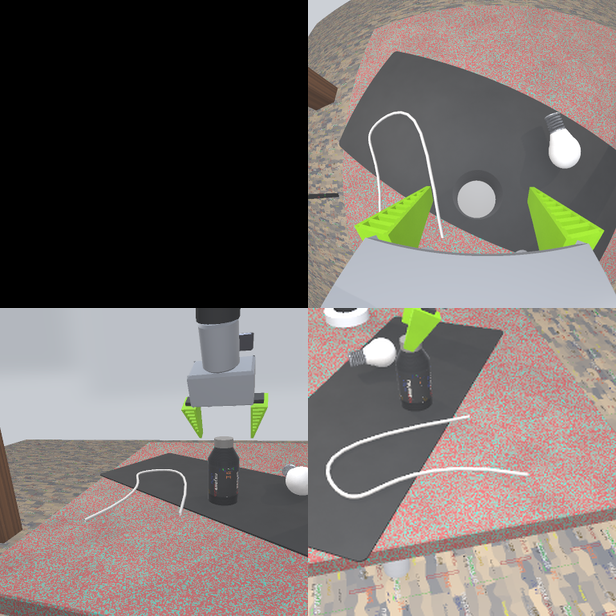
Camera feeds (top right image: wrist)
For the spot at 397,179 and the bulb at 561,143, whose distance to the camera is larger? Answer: The spot at 397,179
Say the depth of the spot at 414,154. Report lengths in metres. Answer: 0.247 metres
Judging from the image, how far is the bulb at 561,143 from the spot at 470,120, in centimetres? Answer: 13.8 centimetres
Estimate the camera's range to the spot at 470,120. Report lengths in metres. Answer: 0.244 metres
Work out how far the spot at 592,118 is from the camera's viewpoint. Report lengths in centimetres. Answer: 22.0 centimetres
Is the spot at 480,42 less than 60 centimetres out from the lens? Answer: Yes
